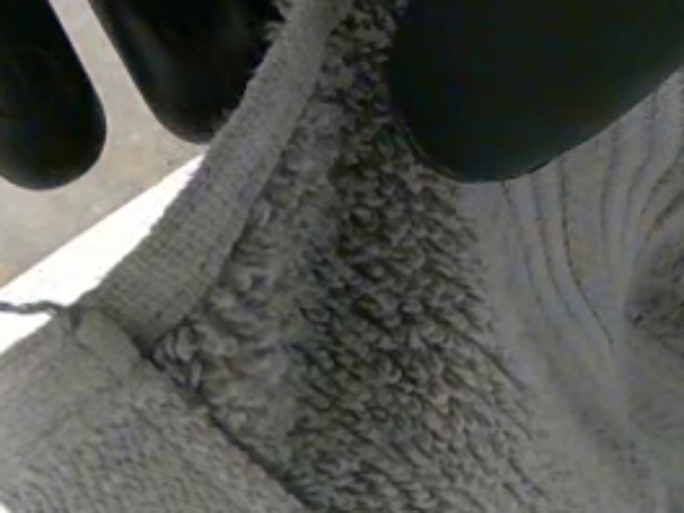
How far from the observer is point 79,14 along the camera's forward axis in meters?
0.64

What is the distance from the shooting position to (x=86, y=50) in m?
0.65

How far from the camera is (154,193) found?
68.7 cm

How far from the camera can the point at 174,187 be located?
0.68 meters

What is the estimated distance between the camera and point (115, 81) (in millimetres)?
659
